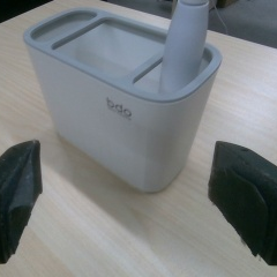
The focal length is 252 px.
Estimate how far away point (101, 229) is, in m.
0.21
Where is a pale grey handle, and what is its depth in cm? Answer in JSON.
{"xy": [184, 44], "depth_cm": 14.4}
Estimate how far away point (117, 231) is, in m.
0.21
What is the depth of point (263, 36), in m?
1.63
